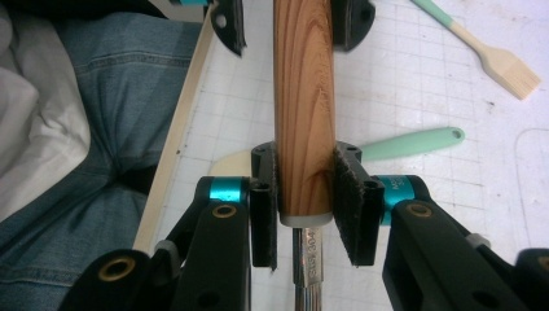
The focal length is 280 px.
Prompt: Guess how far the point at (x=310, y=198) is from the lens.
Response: About 9.1 centimeters.

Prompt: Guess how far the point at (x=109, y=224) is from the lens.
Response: About 27.8 centimeters.

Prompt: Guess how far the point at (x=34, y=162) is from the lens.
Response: About 25.4 centimeters.

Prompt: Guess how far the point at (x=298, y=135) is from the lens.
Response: About 9.0 centimeters.

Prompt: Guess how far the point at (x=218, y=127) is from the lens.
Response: About 22.5 centimeters.

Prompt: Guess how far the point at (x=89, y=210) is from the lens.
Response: About 28.3 centimeters.

